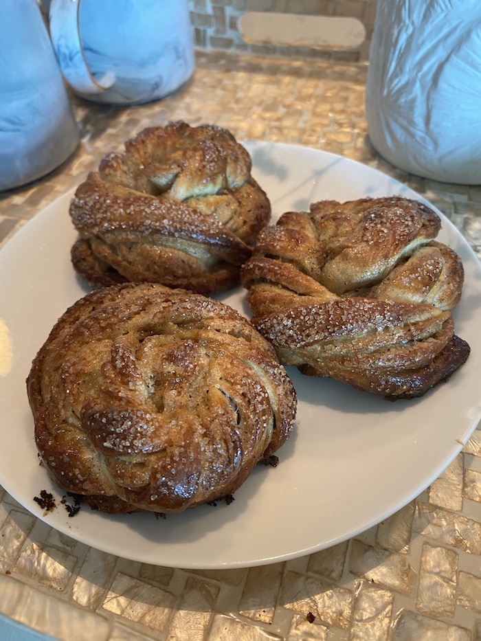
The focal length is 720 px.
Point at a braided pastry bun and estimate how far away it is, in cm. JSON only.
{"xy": [157, 398], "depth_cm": 28.4}
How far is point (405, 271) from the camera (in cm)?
32.2
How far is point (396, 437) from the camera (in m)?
0.30
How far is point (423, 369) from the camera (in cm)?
31.3
